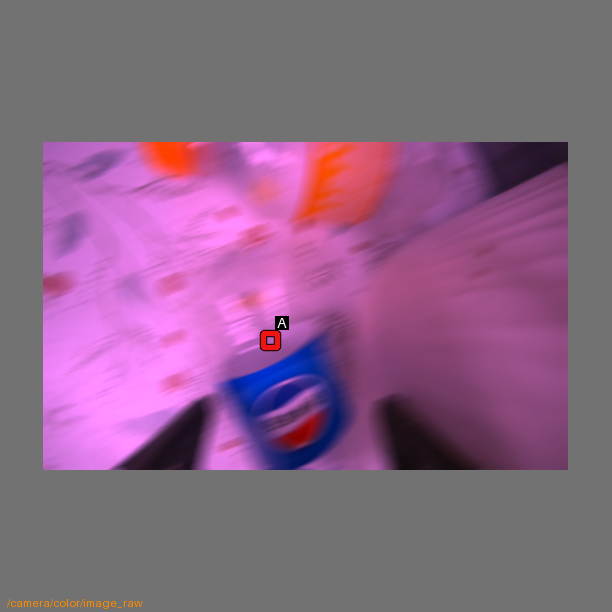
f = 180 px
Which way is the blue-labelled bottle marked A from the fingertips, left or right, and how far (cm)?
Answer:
0.9 left
